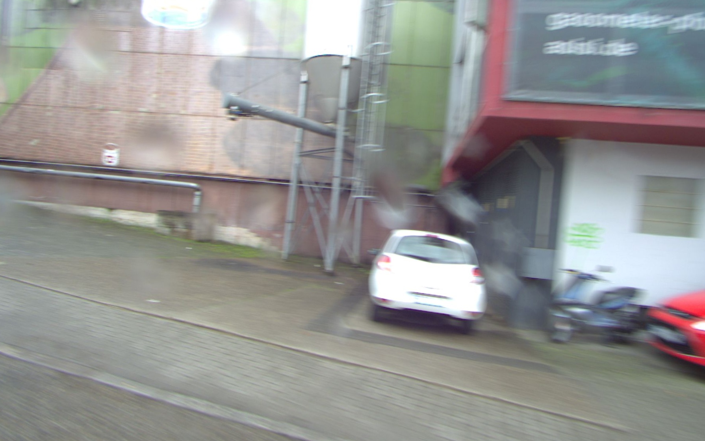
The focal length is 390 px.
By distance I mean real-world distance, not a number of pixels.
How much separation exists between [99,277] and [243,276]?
3091 mm

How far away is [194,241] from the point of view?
14.3 meters

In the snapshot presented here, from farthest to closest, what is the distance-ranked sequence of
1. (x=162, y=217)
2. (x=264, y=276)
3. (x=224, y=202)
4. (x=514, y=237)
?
(x=224, y=202)
(x=162, y=217)
(x=264, y=276)
(x=514, y=237)

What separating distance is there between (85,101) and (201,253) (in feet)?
30.8

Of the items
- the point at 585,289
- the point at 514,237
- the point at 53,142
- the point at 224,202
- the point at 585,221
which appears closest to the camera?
the point at 585,289

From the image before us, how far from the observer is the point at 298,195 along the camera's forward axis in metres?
15.0

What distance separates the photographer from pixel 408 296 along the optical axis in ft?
18.7

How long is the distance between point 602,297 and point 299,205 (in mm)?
10812

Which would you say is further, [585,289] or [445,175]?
[445,175]

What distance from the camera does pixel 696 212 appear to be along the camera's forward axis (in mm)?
6616

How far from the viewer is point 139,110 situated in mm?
16261

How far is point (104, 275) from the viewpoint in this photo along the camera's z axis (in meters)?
7.47

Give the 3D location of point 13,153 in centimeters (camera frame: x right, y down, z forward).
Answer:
(-1461, -277, 1704)

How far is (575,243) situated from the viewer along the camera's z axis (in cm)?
679

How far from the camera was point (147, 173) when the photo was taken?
15.8 meters

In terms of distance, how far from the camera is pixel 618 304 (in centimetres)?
605

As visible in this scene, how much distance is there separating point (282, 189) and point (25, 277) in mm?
9363

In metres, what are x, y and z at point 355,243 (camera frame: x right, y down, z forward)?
(0.12, 0.85, 14.63)

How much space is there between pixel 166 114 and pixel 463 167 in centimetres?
1231

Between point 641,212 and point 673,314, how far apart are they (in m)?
2.13

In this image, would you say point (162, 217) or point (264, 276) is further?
point (162, 217)

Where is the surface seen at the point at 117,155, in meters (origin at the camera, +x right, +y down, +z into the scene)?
(-9.78, -2.60, 16.37)

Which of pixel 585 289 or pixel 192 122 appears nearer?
pixel 585 289
